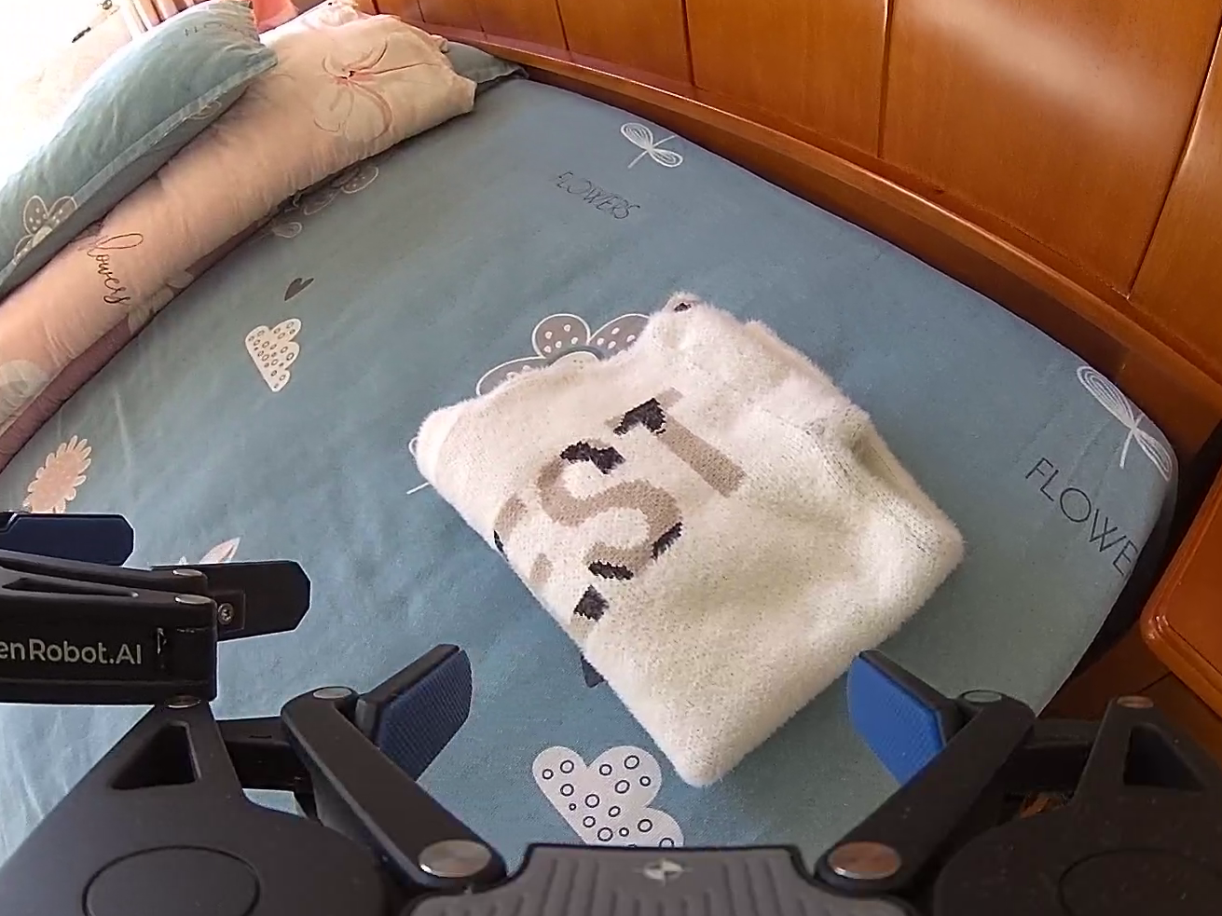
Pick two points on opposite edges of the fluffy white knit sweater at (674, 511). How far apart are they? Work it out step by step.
True size ≈ 22.1 cm
Edges: (553, 615), (829, 380)
Size in the image = √((829 − 553)² + (615 − 380)²) = 362 px
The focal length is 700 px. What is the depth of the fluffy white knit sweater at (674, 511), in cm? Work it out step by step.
Depth = focal length × true size / size in the image = 700 × 22.1 / 362 = 42.7 cm
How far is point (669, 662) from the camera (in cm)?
36.4
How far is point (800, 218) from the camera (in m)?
0.628
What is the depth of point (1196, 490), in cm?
45.1
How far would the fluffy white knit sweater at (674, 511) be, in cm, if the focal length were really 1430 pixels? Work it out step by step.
Depth = focal length × true size / size in the image = 1430 × 22.1 / 362 = 87.3 cm
